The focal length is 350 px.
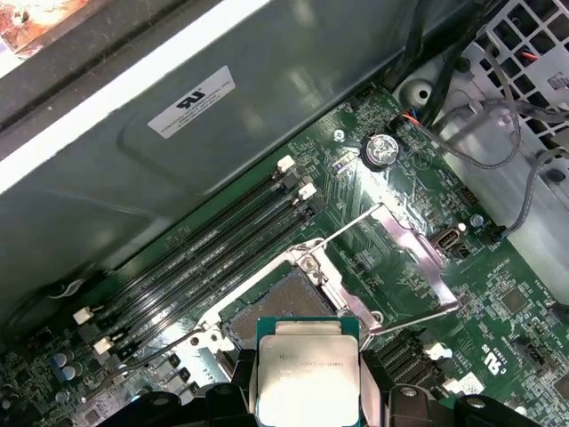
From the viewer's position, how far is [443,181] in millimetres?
220

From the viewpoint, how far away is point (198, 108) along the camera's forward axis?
116mm

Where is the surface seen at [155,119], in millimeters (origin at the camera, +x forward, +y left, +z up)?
(105, 38, 30)

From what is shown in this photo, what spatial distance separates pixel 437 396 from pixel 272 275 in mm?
114

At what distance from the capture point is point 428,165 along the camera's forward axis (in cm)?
22.1

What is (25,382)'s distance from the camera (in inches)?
8.21

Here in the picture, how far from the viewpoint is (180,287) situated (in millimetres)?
211

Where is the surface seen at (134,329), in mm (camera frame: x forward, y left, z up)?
(209, 89, -66)

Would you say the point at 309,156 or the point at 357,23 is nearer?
the point at 357,23

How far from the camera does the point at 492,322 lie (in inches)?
8.39

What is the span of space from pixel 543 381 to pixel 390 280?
110 mm

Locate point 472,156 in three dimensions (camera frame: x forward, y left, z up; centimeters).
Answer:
(23.6, -12.7, 4.2)

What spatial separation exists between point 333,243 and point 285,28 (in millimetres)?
134

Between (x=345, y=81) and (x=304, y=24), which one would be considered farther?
(x=345, y=81)

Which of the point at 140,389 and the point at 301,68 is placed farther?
the point at 140,389

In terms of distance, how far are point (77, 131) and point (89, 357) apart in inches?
7.46

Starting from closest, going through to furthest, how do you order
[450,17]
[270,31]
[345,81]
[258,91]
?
[270,31]
[258,91]
[345,81]
[450,17]

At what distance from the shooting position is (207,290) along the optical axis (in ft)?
0.688

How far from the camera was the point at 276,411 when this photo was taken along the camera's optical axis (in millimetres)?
148

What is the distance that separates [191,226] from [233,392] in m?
0.123

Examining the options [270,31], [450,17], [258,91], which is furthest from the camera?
[450,17]

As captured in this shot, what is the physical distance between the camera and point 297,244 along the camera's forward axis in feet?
0.706

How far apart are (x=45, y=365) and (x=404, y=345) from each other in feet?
0.703
